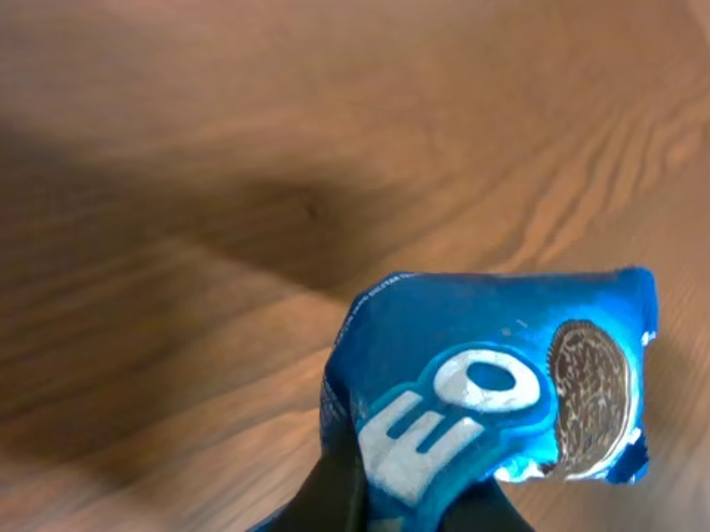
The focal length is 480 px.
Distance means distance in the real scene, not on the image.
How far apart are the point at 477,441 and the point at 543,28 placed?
37.2 cm

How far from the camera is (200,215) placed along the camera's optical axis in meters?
0.186

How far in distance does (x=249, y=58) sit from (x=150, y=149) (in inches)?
2.58

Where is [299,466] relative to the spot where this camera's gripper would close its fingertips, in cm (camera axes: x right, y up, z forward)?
(-2.7, -3.9, 8.2)

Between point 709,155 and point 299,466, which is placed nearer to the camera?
point 299,466

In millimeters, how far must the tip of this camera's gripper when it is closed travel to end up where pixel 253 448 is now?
93

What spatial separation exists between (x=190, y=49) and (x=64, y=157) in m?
0.070

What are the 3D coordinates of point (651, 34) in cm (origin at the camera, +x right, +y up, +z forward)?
(30.0, 23.5, 46.0)

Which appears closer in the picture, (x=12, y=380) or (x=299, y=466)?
(x=12, y=380)

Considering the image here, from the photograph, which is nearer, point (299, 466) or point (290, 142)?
point (299, 466)

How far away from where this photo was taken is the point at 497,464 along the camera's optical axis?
6.7cm

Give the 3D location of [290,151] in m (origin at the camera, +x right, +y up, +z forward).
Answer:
(-0.028, 0.050, 0.213)

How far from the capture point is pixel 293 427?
0.180 m

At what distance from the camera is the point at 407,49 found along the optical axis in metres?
0.269

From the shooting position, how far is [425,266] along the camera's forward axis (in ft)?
0.759

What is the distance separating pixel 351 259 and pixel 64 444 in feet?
0.394

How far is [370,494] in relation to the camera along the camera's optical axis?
68mm

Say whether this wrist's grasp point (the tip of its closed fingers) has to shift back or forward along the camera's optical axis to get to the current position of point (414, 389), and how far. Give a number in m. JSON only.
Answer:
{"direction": "back", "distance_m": 0.020}

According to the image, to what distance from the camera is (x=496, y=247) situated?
10.19 inches

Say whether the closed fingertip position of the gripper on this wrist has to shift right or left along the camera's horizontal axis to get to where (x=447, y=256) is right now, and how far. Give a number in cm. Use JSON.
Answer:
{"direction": "right", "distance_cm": 4.0}

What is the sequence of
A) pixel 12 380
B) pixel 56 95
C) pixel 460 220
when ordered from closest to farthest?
pixel 12 380
pixel 56 95
pixel 460 220

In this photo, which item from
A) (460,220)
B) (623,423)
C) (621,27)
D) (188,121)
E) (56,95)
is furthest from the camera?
(621,27)

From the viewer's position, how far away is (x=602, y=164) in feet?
1.112

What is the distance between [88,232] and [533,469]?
15.6 centimetres

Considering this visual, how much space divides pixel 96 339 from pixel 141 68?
0.105 m

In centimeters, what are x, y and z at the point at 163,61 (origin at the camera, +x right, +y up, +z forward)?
(-7.6, 8.2, 19.7)

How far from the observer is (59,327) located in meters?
0.155
